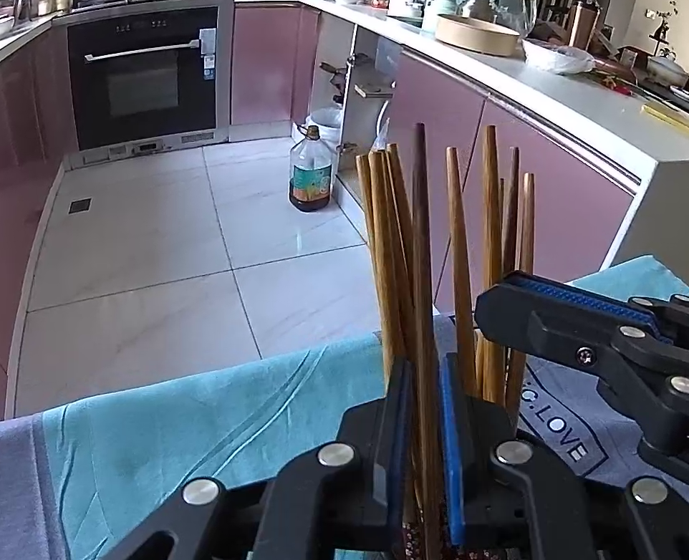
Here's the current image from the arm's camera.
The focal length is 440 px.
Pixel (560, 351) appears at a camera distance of 5.1 in.
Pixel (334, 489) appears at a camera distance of 2.8 in.
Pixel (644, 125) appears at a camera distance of 26.2 in.
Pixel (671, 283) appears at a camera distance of 16.4 in.
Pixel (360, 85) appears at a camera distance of 58.4 in.
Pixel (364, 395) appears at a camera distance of 11.7 in.
